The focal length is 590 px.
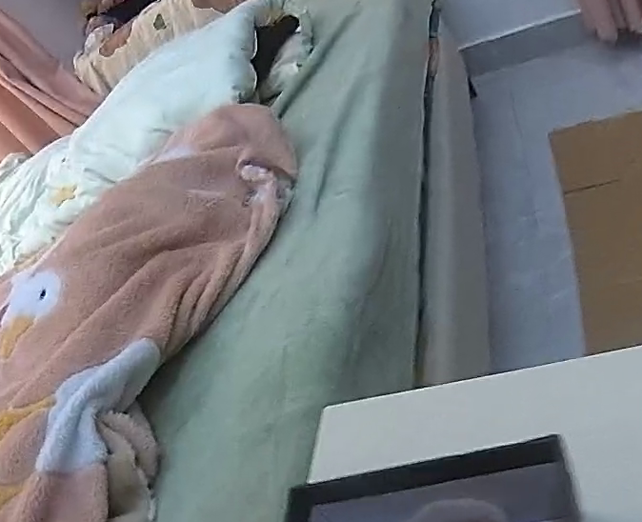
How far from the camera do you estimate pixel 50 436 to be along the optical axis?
1.094 feet

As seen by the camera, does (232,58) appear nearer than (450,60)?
Yes

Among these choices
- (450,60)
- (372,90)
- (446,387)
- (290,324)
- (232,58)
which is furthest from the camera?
(450,60)

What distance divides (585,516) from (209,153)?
0.479m

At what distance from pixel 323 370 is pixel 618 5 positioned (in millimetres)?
1400

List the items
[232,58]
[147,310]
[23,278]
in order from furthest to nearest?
1. [232,58]
2. [23,278]
3. [147,310]

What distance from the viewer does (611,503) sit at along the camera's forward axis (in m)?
0.196

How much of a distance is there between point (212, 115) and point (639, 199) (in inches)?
29.45

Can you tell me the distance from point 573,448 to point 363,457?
0.349 feet

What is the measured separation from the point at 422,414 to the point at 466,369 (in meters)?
0.344

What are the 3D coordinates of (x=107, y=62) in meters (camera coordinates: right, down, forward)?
(-0.689, -0.702, 1.807)

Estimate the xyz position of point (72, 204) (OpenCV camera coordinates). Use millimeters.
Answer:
(-370, -101, 835)

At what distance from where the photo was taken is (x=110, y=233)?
509 millimetres

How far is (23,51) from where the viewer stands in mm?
1727

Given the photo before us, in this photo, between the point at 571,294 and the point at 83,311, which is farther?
the point at 571,294

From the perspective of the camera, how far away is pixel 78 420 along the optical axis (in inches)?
13.70

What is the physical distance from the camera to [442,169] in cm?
81.9

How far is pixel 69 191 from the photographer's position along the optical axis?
865mm

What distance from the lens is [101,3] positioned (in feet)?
6.965

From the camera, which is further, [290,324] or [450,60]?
[450,60]

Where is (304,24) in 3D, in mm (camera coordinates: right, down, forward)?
(-24, -430, 993)

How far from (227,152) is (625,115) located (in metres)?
0.979

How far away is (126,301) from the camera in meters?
0.451
